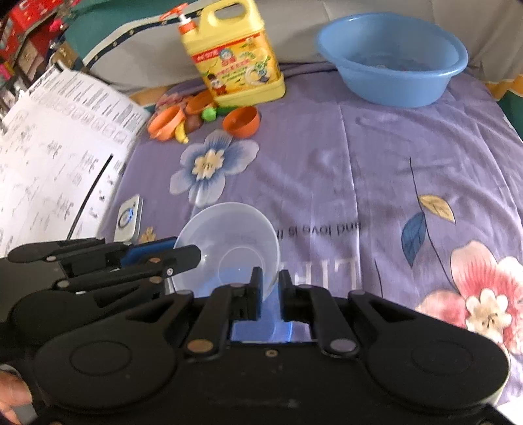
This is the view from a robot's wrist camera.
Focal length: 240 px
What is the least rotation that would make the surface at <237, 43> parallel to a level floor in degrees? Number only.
90
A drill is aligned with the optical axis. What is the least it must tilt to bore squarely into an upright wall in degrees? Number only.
53
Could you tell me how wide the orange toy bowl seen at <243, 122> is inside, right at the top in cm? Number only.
6
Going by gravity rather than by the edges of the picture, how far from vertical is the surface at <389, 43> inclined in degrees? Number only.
8
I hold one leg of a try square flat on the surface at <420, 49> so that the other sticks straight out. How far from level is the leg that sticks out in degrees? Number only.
6
